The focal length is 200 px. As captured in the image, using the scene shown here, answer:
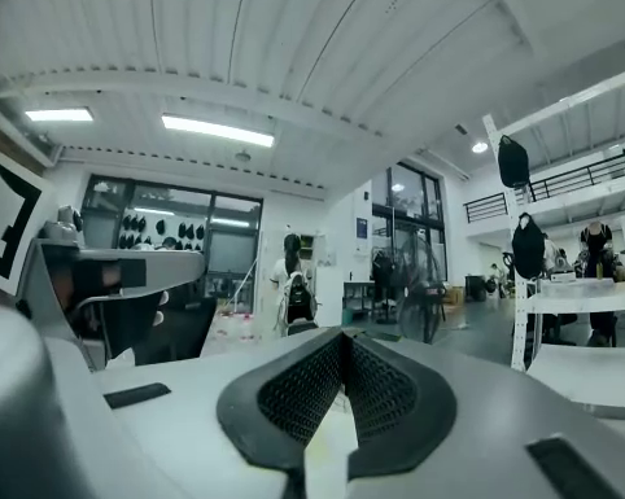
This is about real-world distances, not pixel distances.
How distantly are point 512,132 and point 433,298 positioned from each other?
108.3 cm

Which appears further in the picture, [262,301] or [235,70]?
[262,301]

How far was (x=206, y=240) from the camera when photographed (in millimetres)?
3382

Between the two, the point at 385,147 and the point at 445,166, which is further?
the point at 445,166

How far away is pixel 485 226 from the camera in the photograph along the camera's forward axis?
16.639ft

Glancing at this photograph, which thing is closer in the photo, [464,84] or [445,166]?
[464,84]

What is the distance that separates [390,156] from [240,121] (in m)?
1.911

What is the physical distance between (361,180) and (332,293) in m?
1.913

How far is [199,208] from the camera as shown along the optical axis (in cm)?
338.4

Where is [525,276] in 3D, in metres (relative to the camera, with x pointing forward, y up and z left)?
(0.521, -0.137, -0.853)

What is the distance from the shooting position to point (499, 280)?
486.5cm

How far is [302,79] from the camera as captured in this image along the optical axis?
56.75 inches

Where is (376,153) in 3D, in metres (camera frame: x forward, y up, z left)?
(2.365, 1.303, -0.846)

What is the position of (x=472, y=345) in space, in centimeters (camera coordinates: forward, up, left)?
(182.1, -124.5, -190.2)

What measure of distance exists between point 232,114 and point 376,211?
3839mm

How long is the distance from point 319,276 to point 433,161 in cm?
558.4

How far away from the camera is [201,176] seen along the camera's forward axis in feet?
10.248

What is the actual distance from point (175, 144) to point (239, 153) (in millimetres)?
1379

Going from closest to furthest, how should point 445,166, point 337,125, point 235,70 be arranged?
point 235,70
point 337,125
point 445,166

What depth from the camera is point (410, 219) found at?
5109 millimetres

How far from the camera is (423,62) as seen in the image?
1.053 m

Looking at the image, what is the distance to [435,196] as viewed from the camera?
5.694 m

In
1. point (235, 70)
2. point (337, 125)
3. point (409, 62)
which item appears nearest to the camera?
point (409, 62)
